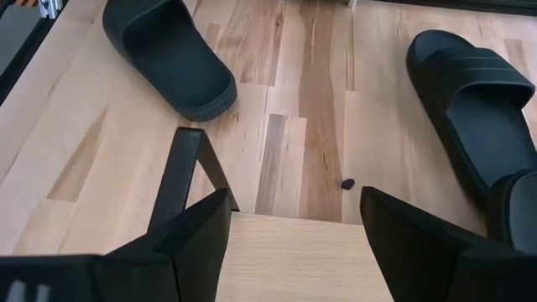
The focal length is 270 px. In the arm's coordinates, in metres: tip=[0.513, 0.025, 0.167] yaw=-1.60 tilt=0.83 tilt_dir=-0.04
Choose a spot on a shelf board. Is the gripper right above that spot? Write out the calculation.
Shelf board: at (293, 251)
Where the gripper would land: (284, 243)
Error right in the picture ≈ 0.006 m
Error up in the picture ≈ -0.006 m
Picture right, in the arm's axes = (cos(yaw), sin(yaw)) = (cos(-1.60), sin(-1.60)) = (-0.029, -1.000)
Picture up, in the arm's axes = (-sin(yaw), cos(yaw)) = (1.000, -0.029)
Move = error right * picture right + error up * picture up = 0.006 * (-0.029, -1.000) + (-0.006) * (1.000, -0.029) = (-0.006, -0.006) m
Target = tip + move = (0.513, 0.025) + (-0.006, -0.006) = (0.507, 0.019) m
Distance to move = sqrt((-0.006)^2 + (-0.006)^2) = 0.008 m
Lined up (within 0.02 m)? 0.008 < 0.02, so yes
